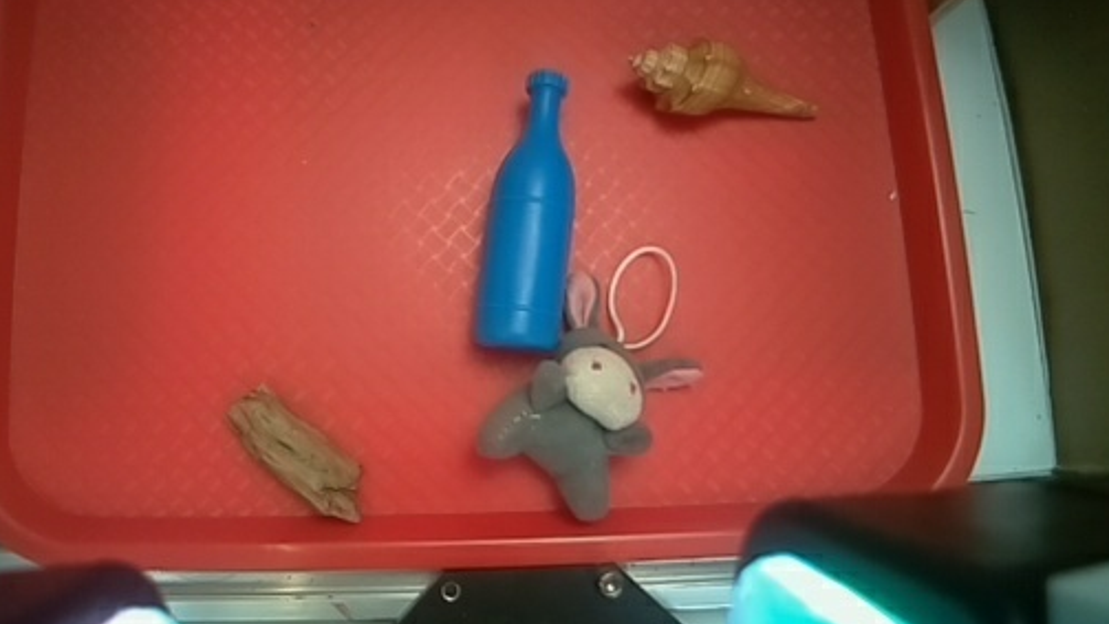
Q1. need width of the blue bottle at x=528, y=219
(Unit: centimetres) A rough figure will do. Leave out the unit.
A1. 3

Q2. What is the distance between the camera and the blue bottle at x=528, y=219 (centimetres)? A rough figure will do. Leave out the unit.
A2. 27

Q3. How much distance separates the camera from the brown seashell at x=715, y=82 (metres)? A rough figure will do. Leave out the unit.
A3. 0.28

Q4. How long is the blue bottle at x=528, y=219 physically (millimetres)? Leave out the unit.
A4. 109

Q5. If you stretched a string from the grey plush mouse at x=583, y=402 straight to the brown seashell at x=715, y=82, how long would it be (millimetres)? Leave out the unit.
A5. 136

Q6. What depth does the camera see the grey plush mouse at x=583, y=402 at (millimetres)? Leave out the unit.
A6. 252

